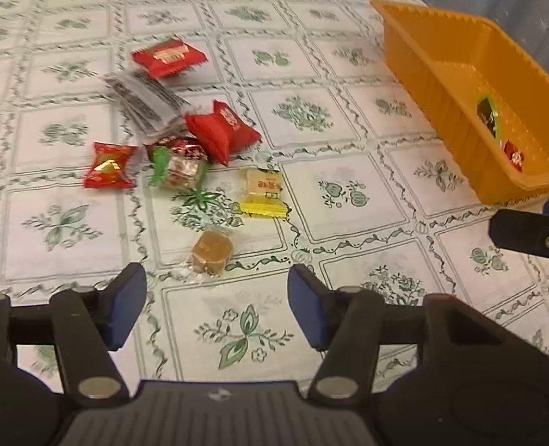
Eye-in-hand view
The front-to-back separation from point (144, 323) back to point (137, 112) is 7 cm.
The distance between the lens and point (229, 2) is 44 cm.
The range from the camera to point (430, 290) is 27 cm.
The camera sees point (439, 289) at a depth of 27 cm.
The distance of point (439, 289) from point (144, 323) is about 20 cm.
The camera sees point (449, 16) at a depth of 43 cm.
